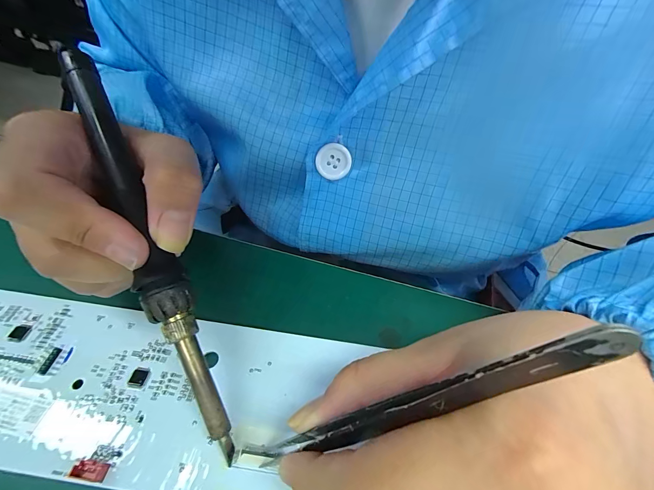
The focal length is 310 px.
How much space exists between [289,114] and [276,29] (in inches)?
1.66

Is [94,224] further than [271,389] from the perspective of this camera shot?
No

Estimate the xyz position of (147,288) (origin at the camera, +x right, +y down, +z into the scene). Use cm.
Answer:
(-7.0, 1.7, 11.9)

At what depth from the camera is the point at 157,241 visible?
4.80 inches

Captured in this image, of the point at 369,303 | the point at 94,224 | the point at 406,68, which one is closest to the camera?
the point at 94,224

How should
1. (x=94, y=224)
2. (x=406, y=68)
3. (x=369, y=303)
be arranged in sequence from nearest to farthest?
(x=94, y=224) < (x=406, y=68) < (x=369, y=303)

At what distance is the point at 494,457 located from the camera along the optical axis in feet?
0.210

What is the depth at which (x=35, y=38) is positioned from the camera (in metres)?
1.623

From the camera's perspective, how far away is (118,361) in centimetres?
14.8

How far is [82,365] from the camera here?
148 millimetres

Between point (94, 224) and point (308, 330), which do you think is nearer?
point (94, 224)

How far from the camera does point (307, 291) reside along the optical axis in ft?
0.598

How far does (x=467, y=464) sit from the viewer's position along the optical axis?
0.216 ft

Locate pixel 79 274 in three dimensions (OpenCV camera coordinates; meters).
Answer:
(-0.099, 0.012, 0.122)

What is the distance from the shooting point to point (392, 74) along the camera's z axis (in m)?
0.132

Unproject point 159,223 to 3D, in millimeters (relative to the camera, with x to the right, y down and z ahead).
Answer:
(-67, -9, 122)

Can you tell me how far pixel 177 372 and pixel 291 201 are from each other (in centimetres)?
11.5

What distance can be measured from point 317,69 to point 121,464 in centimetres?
20.8

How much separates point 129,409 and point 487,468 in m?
0.144

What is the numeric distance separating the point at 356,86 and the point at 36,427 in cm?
21.7

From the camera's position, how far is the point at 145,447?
0.128 meters

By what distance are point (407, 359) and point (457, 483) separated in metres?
0.044
